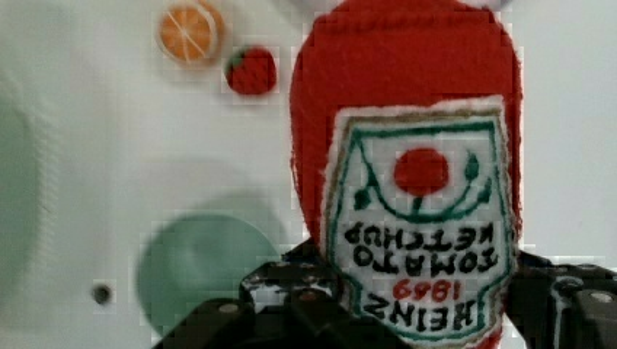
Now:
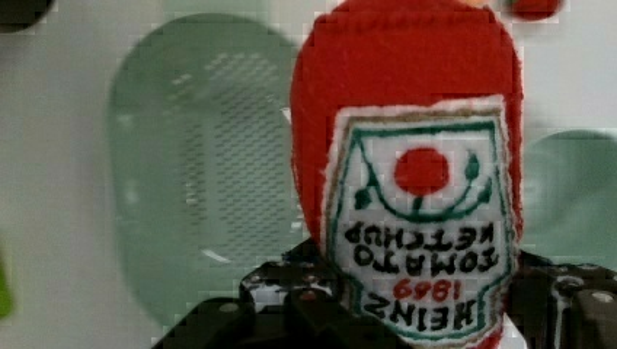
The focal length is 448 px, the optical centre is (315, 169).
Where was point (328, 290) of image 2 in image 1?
on the gripper
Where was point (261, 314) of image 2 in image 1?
on the gripper
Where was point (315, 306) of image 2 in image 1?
on the gripper
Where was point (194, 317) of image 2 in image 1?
on the gripper
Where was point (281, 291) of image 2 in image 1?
on the gripper
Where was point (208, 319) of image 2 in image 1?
on the gripper
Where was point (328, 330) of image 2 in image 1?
on the gripper
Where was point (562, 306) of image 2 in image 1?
on the gripper
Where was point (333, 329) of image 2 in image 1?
on the gripper
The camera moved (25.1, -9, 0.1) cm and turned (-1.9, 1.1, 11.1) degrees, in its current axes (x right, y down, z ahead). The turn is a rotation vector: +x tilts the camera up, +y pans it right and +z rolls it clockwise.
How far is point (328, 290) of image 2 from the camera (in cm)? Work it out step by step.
Same point in image 1: it moves with the camera, so can't triangulate
Estimated depth ≈ 11.5 cm
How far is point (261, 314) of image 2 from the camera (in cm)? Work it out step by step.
Same point in image 1: it moves with the camera, so can't triangulate
Estimated depth ≈ 10.9 cm
